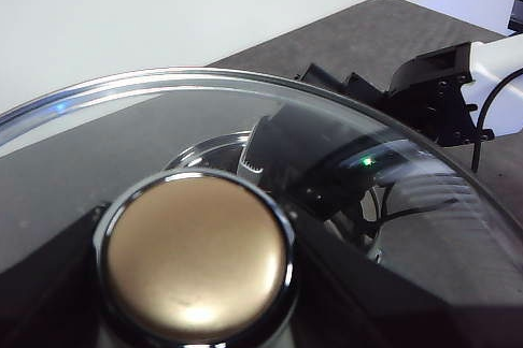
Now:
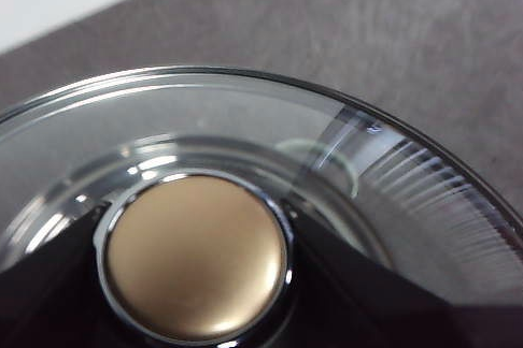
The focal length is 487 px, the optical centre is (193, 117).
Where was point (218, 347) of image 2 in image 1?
moved
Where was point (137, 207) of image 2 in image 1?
moved
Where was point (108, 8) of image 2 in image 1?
[217, 61]
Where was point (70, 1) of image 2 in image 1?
[192, 56]
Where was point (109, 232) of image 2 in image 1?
moved
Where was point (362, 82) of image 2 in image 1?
hidden
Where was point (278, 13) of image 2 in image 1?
[345, 67]
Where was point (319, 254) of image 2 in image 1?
on the gripper
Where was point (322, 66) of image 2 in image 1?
hidden
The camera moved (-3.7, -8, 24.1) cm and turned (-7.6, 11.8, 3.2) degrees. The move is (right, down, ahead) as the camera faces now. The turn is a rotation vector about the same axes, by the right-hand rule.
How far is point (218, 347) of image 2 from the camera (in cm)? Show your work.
Same point in image 1: it moved, so can't triangulate
Depth ≈ 8.7 cm
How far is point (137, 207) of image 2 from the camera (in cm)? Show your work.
Same point in image 1: it moved, so can't triangulate
Depth ≈ 10.6 cm
